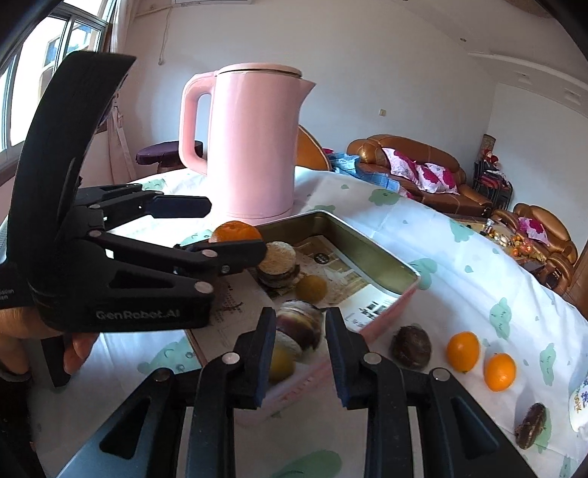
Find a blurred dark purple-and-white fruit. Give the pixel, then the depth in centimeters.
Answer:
(300,330), 15.0 centimeters

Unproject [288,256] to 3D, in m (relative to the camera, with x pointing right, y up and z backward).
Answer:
(-0.005, -0.016, -0.209)

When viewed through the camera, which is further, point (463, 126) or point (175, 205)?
point (463, 126)

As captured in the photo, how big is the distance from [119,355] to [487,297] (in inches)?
16.56

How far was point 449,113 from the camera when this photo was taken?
255.3cm

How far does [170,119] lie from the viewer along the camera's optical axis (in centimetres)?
186.1

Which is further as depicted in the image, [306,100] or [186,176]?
[306,100]

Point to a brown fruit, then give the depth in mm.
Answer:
[411, 347], 156 mm

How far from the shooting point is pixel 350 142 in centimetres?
252.6

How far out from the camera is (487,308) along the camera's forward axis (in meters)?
0.218

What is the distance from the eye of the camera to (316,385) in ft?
0.462

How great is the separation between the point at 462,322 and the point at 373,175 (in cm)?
143.5

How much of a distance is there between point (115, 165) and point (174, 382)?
2.386m

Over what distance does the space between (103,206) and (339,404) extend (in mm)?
206

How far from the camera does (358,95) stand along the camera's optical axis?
2.235 meters

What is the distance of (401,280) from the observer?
8.65 inches

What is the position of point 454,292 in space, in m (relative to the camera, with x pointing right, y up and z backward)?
(0.207, -0.066, -0.240)

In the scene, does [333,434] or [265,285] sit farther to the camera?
[265,285]

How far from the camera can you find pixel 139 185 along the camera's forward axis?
0.154 metres
